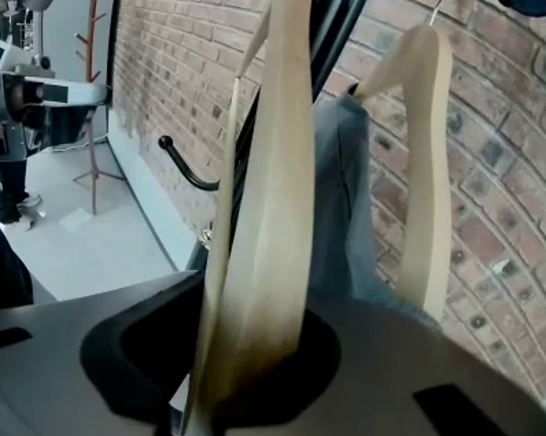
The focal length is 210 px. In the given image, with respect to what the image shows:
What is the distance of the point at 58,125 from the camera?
0.164 meters

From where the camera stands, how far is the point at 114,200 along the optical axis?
1.191 m

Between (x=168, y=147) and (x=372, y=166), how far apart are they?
1.258 ft

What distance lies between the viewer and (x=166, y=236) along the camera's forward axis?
1.134 metres

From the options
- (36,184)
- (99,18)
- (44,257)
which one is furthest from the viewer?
(36,184)

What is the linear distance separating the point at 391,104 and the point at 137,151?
139.6 centimetres

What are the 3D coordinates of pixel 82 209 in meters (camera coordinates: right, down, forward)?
(-1.268, 0.009, 1.053)

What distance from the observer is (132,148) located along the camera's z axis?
3.825ft

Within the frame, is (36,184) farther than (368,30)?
Yes

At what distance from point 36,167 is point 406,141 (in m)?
2.244

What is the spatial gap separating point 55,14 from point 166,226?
1588mm

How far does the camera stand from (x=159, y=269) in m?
1.117

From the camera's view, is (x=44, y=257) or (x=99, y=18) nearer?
(x=99, y=18)

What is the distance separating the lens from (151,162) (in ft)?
3.440

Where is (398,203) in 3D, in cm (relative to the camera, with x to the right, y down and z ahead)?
(25.4, -1.9, 41.1)

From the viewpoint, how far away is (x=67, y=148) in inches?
46.96

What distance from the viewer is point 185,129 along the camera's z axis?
0.729 meters

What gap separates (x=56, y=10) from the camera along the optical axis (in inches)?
15.38

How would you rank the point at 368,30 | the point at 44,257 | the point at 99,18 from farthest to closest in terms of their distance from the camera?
1. the point at 44,257
2. the point at 99,18
3. the point at 368,30

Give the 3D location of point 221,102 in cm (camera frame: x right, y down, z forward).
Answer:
(-15.1, -36.1, 56.7)

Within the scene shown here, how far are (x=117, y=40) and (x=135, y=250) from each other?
1.541m

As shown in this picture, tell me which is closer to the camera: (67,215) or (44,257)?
(44,257)

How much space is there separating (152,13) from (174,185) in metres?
0.899
